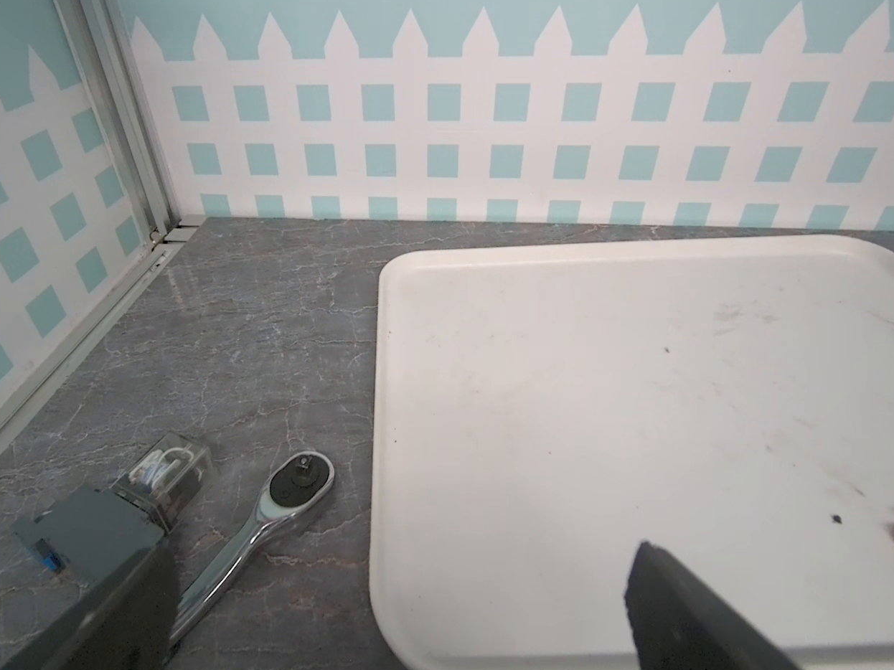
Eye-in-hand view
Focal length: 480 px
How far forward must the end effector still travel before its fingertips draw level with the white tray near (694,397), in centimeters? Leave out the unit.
15.5

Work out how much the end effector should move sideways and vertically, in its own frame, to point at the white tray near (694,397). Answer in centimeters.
16.6 right and 7.6 down

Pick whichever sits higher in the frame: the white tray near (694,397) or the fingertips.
the white tray near (694,397)

